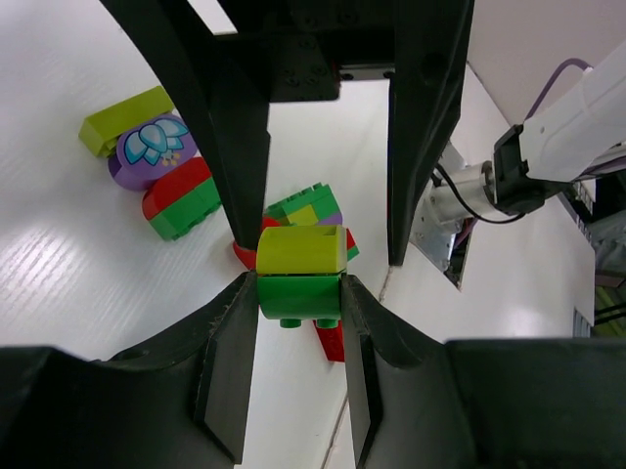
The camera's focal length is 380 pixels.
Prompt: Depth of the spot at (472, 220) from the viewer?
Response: Estimated at 22.9 in.

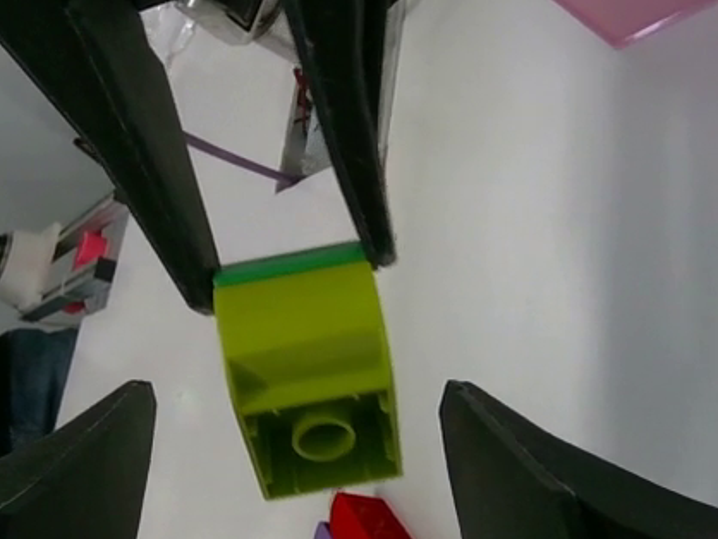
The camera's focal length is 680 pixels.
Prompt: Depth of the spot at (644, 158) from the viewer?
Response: Estimated at 11.8 in.

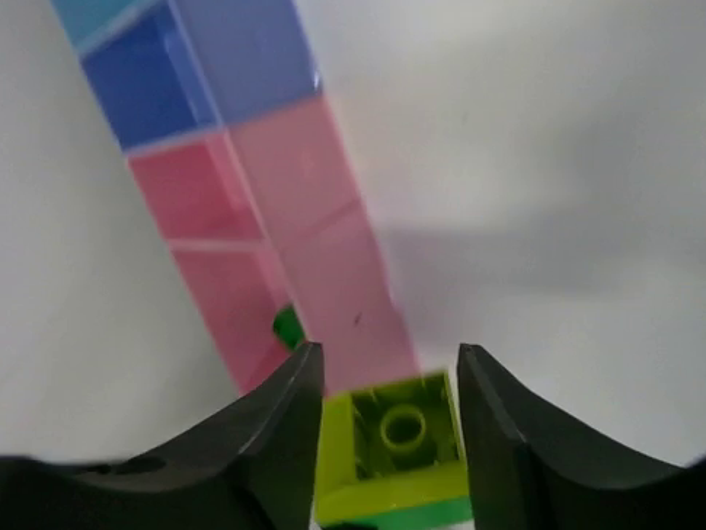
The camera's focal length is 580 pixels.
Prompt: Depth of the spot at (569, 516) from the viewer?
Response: Estimated at 2.0 in.

